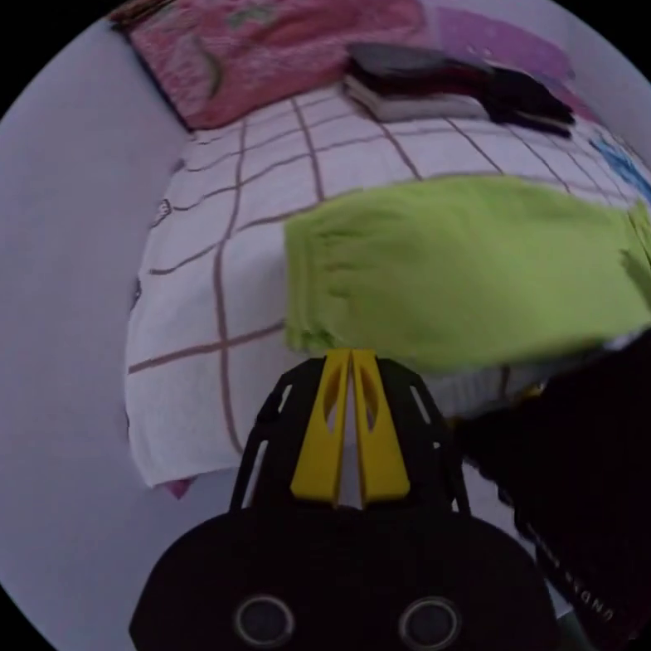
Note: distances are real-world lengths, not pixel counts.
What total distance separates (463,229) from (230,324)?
0.369 metres

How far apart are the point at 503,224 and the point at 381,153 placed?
0.936 feet

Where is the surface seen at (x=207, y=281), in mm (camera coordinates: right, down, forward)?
(-202, -79, 372)

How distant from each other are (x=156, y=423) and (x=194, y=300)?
0.703 feet

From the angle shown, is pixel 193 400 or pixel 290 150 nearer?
pixel 193 400

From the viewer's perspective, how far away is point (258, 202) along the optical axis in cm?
42.8

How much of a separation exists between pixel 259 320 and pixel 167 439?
244 millimetres

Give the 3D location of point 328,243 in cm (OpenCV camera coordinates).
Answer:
(0.3, -10.3, 28.2)

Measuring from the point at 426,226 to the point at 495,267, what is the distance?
4.23 inches

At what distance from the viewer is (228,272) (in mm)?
367

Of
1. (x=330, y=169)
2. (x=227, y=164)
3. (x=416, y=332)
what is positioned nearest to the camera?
(x=416, y=332)

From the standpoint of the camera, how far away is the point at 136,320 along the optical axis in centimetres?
36.2

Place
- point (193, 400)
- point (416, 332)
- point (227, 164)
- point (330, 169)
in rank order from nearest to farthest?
1. point (416, 332)
2. point (193, 400)
3. point (330, 169)
4. point (227, 164)

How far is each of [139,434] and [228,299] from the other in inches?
10.91

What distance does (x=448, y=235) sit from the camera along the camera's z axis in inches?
11.07

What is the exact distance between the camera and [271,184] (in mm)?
441

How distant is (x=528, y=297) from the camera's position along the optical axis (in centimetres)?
23.1

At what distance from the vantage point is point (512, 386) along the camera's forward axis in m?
0.250

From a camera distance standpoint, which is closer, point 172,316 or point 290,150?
point 172,316

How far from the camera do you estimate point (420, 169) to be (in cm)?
36.3

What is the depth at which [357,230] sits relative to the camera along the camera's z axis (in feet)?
0.922

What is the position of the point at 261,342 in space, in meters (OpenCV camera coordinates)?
(-0.091, 0.023, 0.322)

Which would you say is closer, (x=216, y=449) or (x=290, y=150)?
(x=216, y=449)
